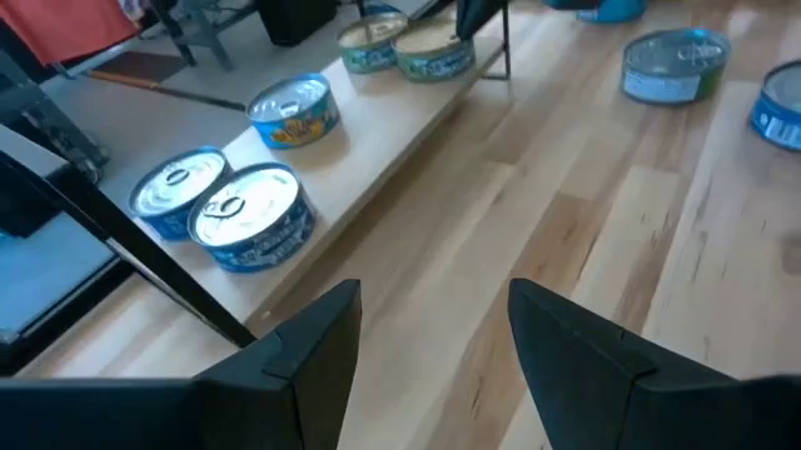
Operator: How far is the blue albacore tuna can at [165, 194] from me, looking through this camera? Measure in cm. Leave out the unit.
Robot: 32.8
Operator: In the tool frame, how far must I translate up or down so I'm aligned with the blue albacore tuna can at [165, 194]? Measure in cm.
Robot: 3.0 down
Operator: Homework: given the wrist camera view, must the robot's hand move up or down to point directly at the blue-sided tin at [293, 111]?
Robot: up
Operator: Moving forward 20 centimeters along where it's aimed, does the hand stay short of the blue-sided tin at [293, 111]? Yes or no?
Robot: Yes.
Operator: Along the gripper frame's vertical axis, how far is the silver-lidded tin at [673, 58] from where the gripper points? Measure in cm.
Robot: 7.7 up
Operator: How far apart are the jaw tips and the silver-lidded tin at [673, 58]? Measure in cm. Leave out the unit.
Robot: 39.2
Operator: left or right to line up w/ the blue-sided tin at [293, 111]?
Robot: left
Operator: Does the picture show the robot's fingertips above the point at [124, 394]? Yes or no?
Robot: Yes.
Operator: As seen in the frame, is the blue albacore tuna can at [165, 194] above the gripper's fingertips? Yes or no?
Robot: Yes.
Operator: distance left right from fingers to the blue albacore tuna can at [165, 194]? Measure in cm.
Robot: 20.4 to the left
